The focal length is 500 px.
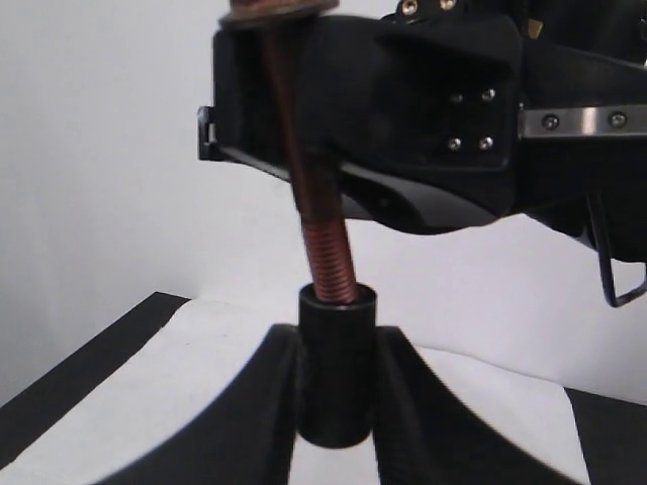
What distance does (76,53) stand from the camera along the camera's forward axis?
68.9 cm

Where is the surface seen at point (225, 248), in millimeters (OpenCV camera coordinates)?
(-153, 43, 777)

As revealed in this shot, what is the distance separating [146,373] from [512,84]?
65.8cm

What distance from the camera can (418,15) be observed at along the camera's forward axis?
11.4cm

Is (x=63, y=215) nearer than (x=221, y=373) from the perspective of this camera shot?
No

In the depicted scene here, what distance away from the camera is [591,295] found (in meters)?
0.661

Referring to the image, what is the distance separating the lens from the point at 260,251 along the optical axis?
0.765m

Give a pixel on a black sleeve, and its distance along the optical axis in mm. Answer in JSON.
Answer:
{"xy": [334, 394], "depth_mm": 104}

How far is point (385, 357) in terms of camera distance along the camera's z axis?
0.320ft

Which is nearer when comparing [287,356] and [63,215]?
[287,356]

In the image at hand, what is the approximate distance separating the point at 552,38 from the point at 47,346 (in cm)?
106.8

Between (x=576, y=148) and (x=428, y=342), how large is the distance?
2.205 ft

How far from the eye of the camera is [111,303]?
0.888 m

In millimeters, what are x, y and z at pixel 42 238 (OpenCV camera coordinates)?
(-481, 31, 861)

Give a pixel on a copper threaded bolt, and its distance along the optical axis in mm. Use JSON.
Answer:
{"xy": [308, 202], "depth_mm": 95}

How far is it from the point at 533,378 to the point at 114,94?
2.355 feet

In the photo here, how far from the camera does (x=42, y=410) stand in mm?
584

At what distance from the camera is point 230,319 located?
800mm

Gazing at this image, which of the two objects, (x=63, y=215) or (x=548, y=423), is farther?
(x=63, y=215)
